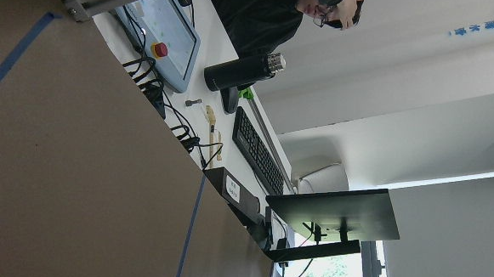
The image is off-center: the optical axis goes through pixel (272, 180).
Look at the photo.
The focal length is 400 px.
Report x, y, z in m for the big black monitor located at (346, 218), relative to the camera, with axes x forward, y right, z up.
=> (1.143, 0.214, -0.110)
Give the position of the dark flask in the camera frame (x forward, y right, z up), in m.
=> (1.086, -0.082, 0.299)
